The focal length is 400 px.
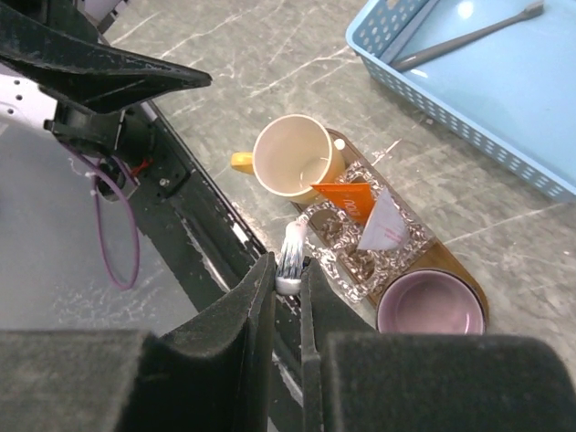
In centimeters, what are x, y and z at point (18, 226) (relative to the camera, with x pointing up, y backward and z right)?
(-1.9, -69.2, -46.0)

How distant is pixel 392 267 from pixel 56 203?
57.6 cm

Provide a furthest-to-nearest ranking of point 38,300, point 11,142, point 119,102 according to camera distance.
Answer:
point 11,142, point 38,300, point 119,102

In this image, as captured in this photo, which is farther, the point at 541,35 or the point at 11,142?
the point at 11,142

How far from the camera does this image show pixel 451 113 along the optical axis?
37.3cm

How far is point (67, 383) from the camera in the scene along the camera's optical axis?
0.03m

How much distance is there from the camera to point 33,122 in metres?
0.47

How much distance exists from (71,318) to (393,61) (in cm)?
59.4

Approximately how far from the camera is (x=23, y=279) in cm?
67.0

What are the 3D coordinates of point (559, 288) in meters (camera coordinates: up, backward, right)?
(-0.073, -0.388, 0.276)

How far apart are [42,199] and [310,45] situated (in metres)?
0.51

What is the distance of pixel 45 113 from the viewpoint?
18.45 inches

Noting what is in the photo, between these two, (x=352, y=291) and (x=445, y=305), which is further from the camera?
(x=445, y=305)

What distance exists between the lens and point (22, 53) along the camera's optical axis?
18.7 centimetres

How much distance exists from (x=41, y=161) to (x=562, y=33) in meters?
0.78

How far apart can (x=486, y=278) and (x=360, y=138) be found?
0.22m

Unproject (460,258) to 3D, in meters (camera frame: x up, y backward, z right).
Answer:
(-0.046, -0.427, 0.190)

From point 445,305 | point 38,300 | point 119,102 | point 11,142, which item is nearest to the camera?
point 119,102

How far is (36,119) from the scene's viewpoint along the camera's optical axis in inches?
18.35

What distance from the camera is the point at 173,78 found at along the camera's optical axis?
24.9cm

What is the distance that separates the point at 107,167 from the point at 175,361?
24.92 inches

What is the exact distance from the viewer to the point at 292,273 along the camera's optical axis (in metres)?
0.12

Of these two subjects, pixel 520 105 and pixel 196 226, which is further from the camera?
pixel 196 226
